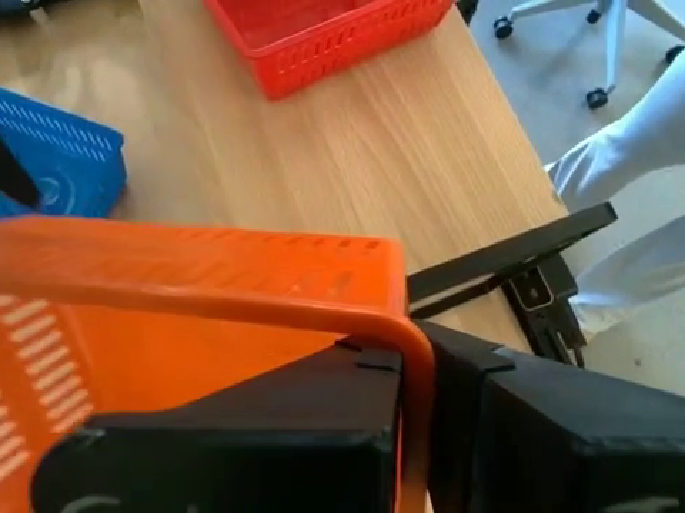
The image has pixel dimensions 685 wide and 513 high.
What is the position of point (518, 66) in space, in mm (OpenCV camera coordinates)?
(538, -581, 1386)

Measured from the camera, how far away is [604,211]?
0.272 m

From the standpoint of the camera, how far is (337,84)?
12.10 inches

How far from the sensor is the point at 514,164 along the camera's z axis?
0.978ft

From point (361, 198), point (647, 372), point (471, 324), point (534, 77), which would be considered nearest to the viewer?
point (361, 198)

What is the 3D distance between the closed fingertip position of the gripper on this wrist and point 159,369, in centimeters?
12.5

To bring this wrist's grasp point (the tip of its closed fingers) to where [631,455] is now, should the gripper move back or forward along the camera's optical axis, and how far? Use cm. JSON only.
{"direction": "back", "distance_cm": 7.4}

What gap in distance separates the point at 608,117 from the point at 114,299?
1562 millimetres

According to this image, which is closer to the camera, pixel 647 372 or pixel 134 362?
pixel 134 362

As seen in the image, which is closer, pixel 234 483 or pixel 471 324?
pixel 234 483

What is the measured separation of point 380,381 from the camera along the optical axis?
0.062 metres

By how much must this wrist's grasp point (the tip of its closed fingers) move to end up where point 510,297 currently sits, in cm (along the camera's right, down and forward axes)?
(14.2, 1.7, 31.5)

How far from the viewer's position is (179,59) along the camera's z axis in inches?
11.90

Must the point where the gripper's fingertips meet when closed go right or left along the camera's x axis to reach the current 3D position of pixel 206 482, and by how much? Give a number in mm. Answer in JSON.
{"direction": "left", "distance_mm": 25}

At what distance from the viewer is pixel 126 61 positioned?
47.8cm

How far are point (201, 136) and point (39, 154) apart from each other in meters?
0.236

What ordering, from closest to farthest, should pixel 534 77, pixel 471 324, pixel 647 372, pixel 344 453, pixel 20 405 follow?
pixel 344 453, pixel 20 405, pixel 471 324, pixel 647 372, pixel 534 77

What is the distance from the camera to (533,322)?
16.14 inches

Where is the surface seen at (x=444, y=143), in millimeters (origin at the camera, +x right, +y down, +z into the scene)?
(67, -74, 299)

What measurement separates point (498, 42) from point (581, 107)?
1.068 ft

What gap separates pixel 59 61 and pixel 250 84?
0.292 m

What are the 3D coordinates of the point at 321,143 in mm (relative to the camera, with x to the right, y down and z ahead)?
(-13, -71, 290)

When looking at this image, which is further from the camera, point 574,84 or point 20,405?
point 574,84

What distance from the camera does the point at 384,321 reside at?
8.2 centimetres

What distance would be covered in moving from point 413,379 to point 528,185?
24.7cm

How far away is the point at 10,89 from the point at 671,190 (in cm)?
149.3

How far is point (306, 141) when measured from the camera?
28.9 centimetres
